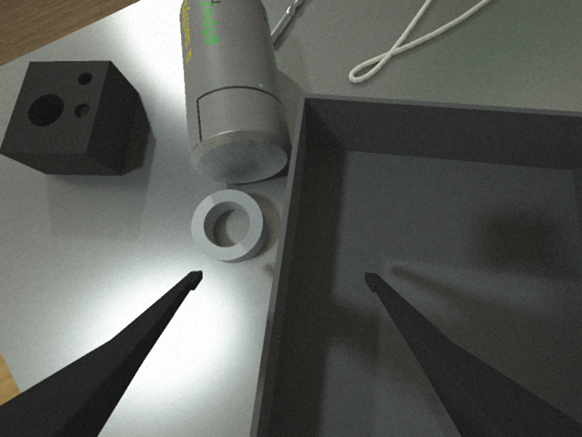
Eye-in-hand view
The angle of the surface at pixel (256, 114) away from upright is 61°.
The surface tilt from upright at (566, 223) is 90°.
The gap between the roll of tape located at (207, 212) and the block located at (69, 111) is 3 in.
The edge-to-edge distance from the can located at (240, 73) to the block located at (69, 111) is 2 in.
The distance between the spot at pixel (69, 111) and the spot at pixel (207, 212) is 5 in.
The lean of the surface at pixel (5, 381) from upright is 78°.
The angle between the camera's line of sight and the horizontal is 75°.
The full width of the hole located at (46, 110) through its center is 1 in.
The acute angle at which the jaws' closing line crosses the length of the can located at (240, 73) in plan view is 80°.
